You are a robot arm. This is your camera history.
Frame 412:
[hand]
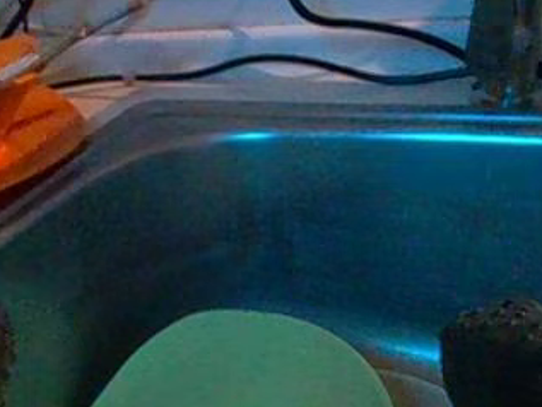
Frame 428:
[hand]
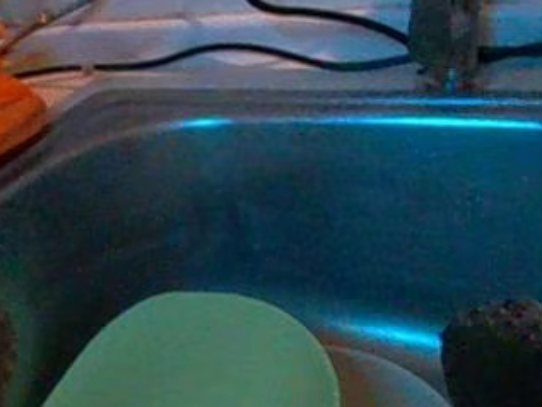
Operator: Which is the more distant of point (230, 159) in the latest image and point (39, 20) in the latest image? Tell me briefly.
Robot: It's point (39, 20) in the latest image.
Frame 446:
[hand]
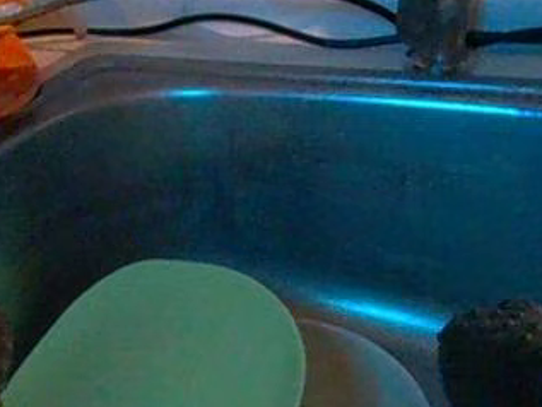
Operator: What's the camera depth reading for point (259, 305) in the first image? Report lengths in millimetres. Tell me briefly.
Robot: I'd say 493 mm.
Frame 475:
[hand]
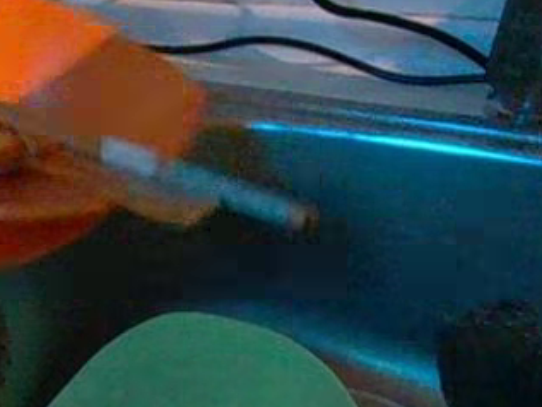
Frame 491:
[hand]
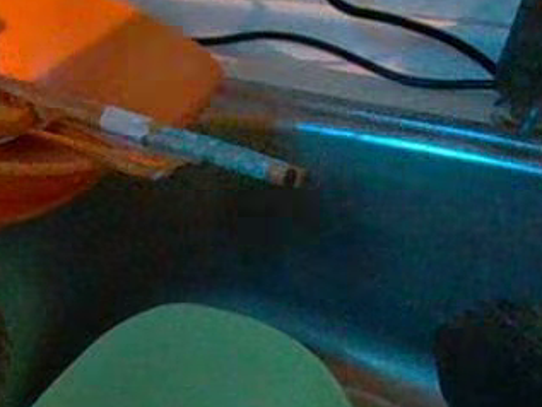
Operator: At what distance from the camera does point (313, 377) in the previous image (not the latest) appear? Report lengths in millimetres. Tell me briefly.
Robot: Its depth is about 330 mm.
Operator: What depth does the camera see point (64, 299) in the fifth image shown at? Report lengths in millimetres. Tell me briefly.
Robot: It's about 403 mm away.
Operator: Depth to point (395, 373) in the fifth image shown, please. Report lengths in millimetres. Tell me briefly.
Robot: Roughly 450 mm from the viewpoint.
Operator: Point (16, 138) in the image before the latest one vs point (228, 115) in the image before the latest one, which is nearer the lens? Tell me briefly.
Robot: It looks like point (16, 138) in the image before the latest one is nearer.
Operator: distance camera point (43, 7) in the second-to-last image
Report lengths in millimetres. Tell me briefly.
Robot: Looks like 376 mm.
